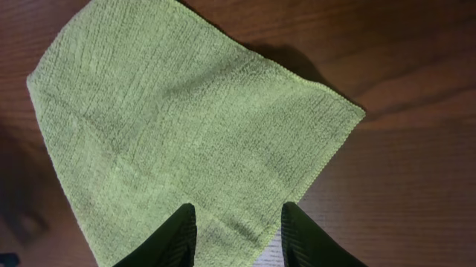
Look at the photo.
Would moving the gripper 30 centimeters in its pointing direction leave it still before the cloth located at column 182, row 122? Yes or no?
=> no
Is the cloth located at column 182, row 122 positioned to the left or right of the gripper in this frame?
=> Left, I think.
